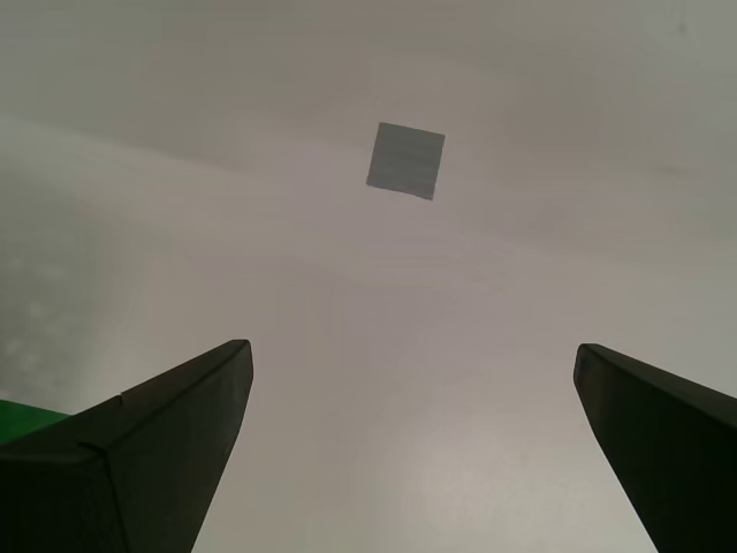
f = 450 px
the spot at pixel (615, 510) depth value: 7.7 inches
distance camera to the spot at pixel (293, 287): 7.0 inches
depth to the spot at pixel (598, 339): 7.5 inches
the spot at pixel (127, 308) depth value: 7.1 inches
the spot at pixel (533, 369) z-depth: 7.3 inches
